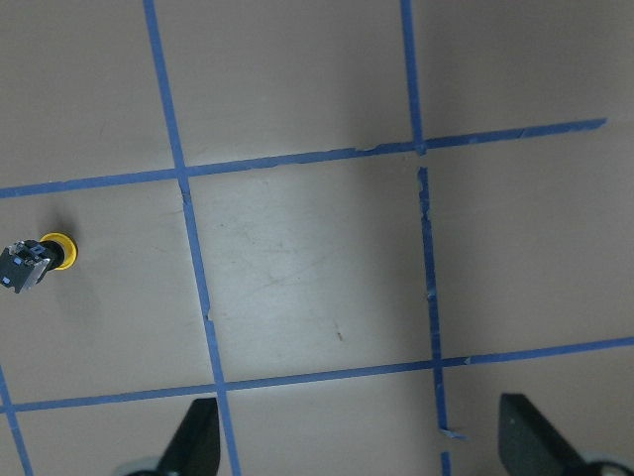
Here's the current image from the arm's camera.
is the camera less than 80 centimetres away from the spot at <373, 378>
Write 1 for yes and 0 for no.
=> 1
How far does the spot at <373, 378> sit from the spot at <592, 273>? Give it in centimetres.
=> 25.9 centimetres
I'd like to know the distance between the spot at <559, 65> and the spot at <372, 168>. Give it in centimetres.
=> 20.2 centimetres
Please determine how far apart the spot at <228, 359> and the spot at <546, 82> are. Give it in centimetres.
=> 43.1 centimetres
